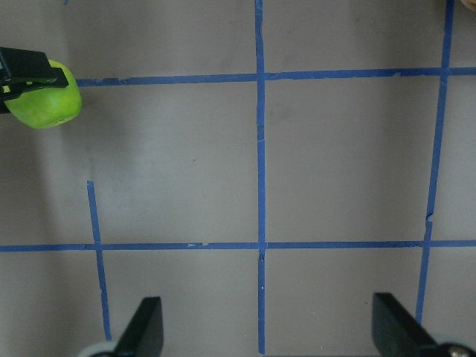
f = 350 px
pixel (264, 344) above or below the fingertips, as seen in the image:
below
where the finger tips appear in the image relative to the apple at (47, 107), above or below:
below
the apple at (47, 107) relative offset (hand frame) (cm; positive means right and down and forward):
[-24, -11, +25]
